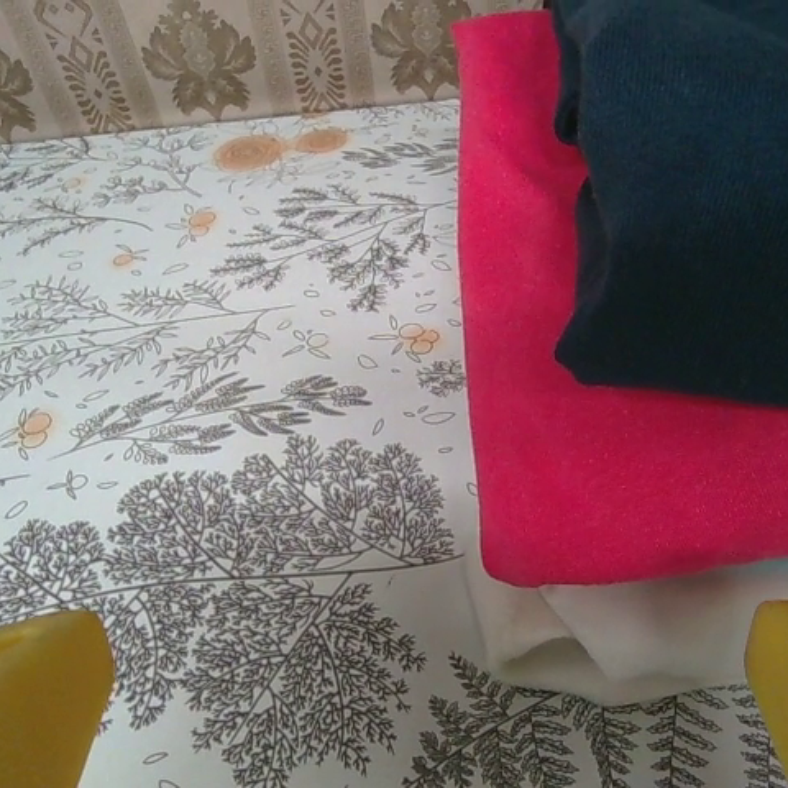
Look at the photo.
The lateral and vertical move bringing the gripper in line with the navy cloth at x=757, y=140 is 4.1 cm to the right and 6.7 cm up.
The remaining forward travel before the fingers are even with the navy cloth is 1.7 cm.
